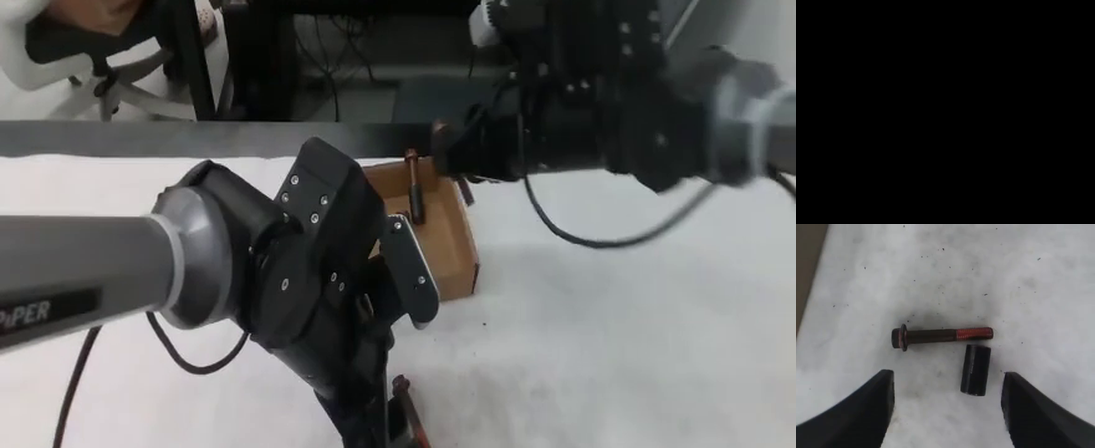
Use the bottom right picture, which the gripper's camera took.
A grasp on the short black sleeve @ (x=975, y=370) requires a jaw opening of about 1.8 centimetres.
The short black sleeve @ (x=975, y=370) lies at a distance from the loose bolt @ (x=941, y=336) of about 3.5 centimetres.
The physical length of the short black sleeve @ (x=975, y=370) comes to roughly 3.5 centimetres.
